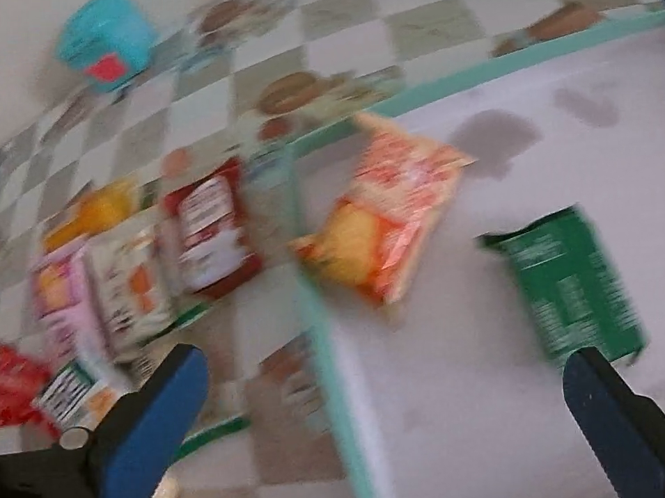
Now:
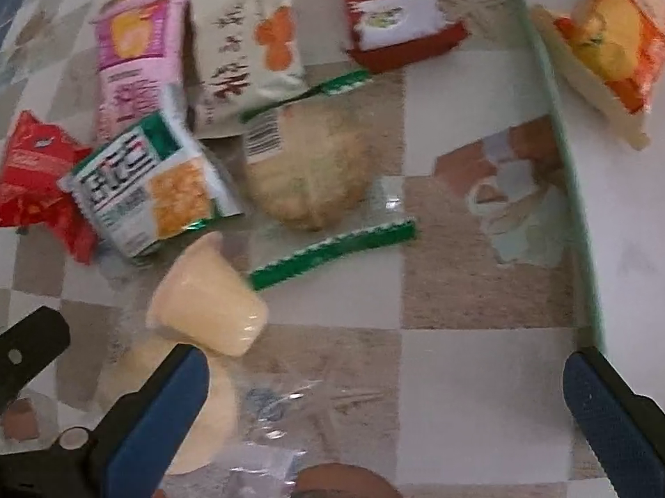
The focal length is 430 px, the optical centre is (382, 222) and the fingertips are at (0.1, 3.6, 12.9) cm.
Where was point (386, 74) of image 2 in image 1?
[222, 298]
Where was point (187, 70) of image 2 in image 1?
[97, 311]
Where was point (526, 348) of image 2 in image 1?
[342, 493]
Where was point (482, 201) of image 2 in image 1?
[294, 391]
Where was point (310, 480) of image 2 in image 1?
out of view
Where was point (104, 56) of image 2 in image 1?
[40, 308]
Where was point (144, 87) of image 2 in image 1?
[71, 330]
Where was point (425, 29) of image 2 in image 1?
[228, 269]
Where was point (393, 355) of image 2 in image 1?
out of view
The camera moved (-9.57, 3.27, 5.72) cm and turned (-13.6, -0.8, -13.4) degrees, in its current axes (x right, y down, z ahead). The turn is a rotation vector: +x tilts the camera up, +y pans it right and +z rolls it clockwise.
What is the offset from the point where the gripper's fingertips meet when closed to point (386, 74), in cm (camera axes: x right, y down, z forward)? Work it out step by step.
Match in image 1: (222, 298)
Lens distortion: too large to triangulate
Estimated depth ≈ 18.8 cm
Right of the camera ≈ 0.2 cm
Down from the camera ≈ -6.8 cm
Offset = (right, down, depth) - fingertips = (0.2, -6.8, 18.8) - (0.1, 3.6, 12.9) = (0.1, -10.4, 5.9) cm
Would the fingertips close on that exact spot? no
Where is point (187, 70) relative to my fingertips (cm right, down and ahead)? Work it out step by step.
Match in image 1: (97, 311)
Lens distortion: too large to triangulate
Estimated depth ≈ 20.2 cm
Right of the camera ≈ -10.4 cm
Down from the camera ≈ -8.1 cm
Offset = (right, down, depth) - fingertips = (-10.4, -8.1, 20.2) - (0.1, 3.6, 12.9) = (-10.5, -11.7, 7.3) cm
Would the fingertips close on that exact spot? no
